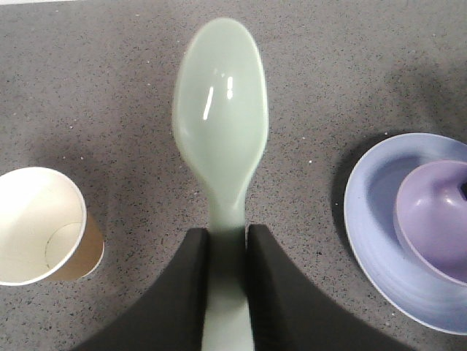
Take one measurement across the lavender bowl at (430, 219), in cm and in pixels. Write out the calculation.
True size ≈ 11.0 cm
Edges: (430, 162), (430, 272)
Size in pixels = 272 - 162 = 110 px
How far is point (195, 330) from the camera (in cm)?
7.5
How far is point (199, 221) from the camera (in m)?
0.413
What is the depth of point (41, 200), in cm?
32.7
